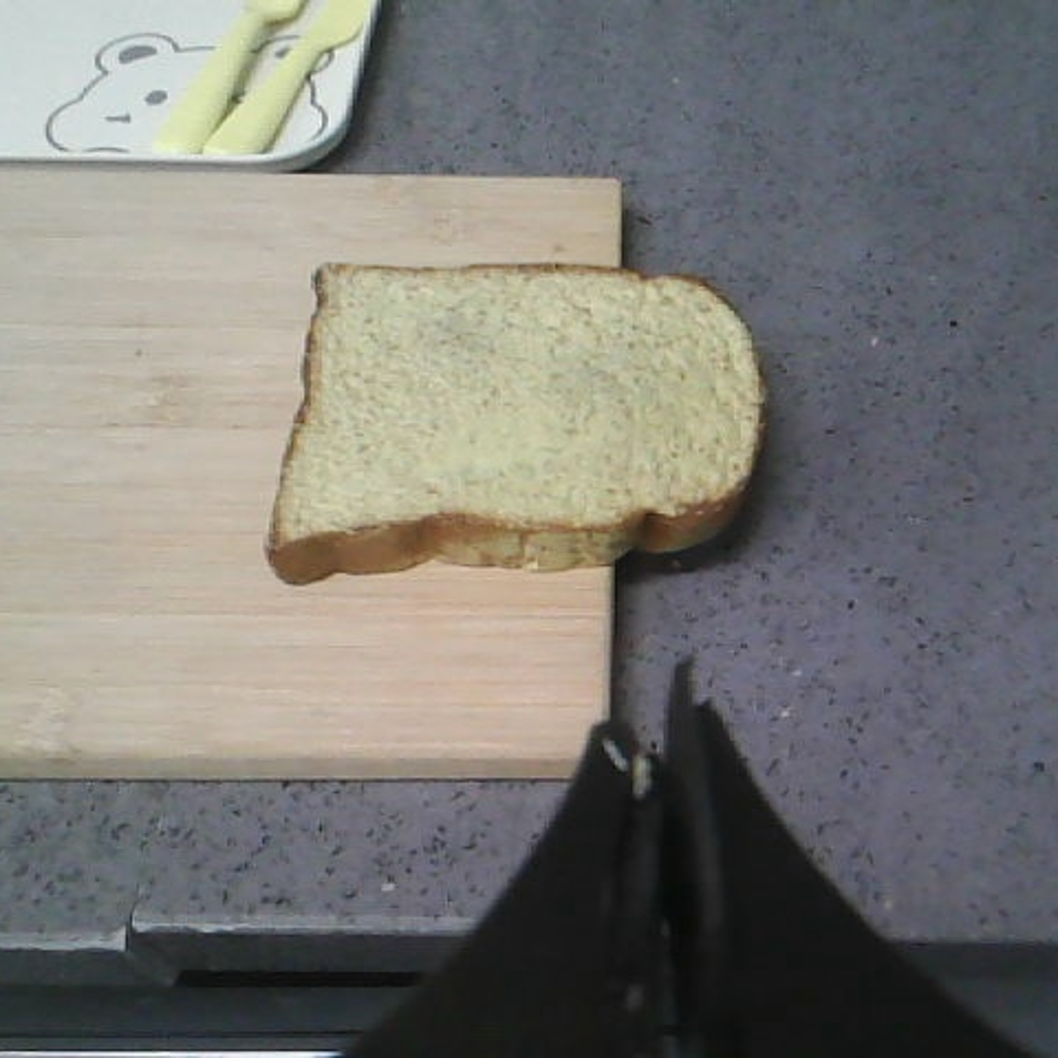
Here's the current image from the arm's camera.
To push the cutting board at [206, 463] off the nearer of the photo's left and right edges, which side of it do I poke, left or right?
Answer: Right
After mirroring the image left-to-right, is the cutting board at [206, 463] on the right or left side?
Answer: Right
